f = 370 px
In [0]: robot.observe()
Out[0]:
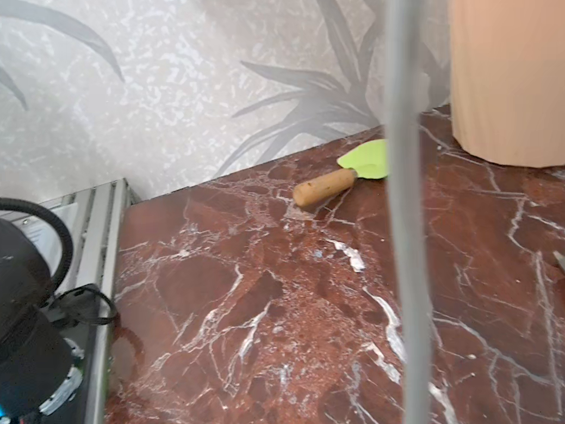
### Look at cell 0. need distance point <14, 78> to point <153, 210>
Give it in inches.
8.9 in.

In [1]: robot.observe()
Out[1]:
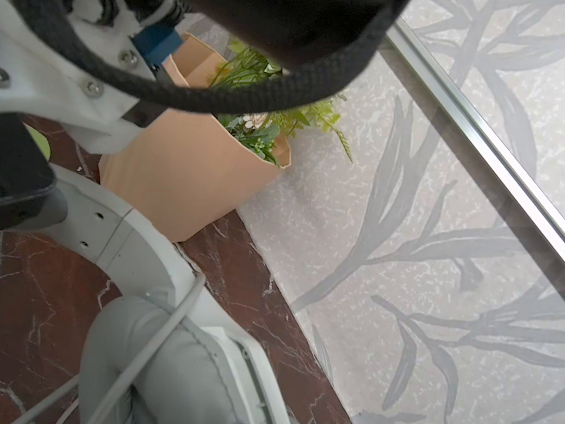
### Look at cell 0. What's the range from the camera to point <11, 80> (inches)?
18.4 in.

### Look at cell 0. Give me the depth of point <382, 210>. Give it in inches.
15.8 in.

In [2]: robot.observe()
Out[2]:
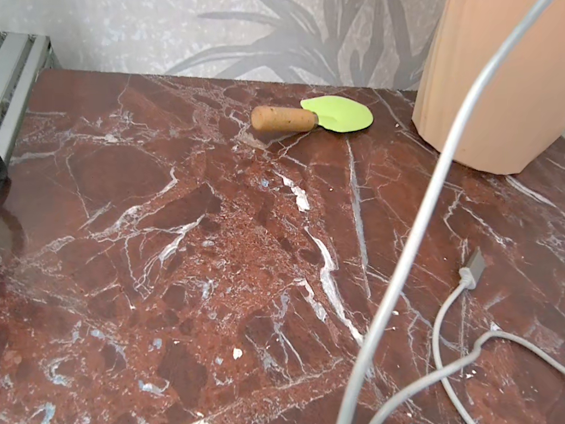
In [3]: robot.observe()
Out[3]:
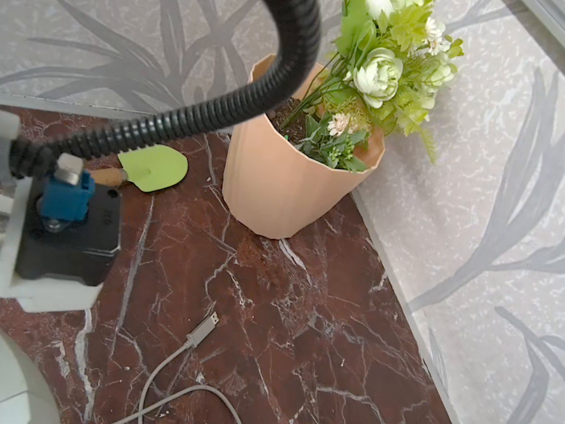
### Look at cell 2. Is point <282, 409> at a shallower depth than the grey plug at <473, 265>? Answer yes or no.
Yes.

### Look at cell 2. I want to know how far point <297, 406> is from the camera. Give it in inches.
8.1 in.

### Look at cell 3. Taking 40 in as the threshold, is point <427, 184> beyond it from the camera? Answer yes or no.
No.

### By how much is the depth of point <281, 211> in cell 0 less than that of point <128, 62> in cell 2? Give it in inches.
3.2 in.

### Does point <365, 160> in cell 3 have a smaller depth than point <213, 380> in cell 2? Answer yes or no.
No.

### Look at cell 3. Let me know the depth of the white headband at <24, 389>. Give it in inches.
5.2 in.

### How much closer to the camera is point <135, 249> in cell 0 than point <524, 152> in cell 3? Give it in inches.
3.0 in.

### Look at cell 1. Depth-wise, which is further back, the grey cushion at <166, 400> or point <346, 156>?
Point <346, 156>.

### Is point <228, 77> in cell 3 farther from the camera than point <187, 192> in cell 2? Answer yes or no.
Yes.

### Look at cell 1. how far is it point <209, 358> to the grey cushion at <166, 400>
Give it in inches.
0.7 in.

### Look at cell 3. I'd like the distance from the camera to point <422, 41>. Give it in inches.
16.2 in.

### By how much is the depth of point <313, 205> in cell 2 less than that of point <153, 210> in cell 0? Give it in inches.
5.7 in.

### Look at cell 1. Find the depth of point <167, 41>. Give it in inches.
6.2 in.

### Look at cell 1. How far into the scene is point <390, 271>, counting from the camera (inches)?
23.4 in.

